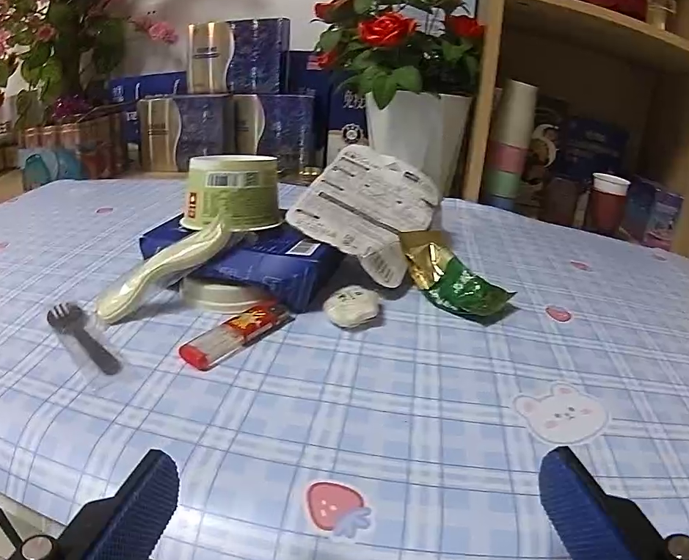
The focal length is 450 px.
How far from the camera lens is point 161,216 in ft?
1.739

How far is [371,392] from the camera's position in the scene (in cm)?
25.2

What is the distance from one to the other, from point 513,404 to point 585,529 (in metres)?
0.178

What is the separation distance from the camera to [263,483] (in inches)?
7.24

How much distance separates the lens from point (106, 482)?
17.7cm

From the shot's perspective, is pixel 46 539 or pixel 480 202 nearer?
pixel 46 539

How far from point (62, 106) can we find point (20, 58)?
22.5 centimetres

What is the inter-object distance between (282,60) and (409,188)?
57.2 cm

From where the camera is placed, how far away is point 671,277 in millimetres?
497

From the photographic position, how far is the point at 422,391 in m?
0.255

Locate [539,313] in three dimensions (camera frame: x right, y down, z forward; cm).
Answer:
(16.5, 2.5, 35.8)

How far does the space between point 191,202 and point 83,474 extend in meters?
0.219

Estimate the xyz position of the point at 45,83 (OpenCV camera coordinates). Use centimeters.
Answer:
(-78.8, -54.4, 92.4)

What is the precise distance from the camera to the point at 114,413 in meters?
0.214

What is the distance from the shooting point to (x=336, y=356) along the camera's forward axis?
283mm

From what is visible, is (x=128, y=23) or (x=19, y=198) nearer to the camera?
(x=19, y=198)

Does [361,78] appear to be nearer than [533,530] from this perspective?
No

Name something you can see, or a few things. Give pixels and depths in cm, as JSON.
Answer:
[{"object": "table", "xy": [434, 417], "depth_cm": 23.5}, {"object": "blue box", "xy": [272, 268], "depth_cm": 31.1}, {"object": "wrapped white spoon", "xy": [162, 280], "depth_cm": 30.3}, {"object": "white blister card", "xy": [367, 202], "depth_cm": 39.9}, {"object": "wrapped black fork", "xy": [85, 338], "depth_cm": 27.6}, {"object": "green-gold sachet", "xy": [463, 287], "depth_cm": 34.6}]
